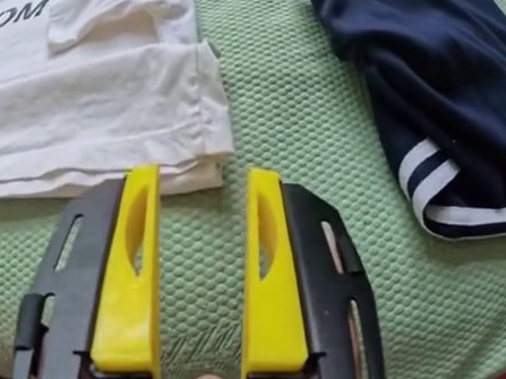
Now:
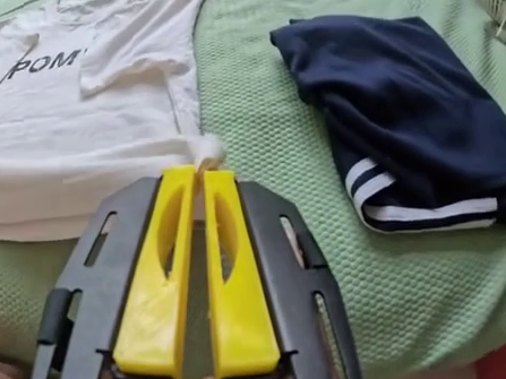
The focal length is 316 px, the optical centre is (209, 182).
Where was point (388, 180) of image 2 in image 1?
[453, 170]
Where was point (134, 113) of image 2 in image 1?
[115, 70]
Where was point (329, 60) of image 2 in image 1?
[370, 5]
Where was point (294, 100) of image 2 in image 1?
[325, 55]
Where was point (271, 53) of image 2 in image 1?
out of view
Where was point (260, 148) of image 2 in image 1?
[284, 120]
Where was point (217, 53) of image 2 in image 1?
out of view
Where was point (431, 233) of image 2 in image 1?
[496, 239]
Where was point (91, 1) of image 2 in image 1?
out of view
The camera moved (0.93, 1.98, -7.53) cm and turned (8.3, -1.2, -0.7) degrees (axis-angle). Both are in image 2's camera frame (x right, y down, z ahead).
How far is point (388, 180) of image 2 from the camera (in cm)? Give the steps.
Match in image 1: (453, 170)
Lens distortion: too large to triangulate
Depth by eye: about 23.7 cm
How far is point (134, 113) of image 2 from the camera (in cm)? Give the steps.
Match in image 1: (115, 70)
Lens distortion: too large to triangulate
Depth by eye: about 33.1 cm
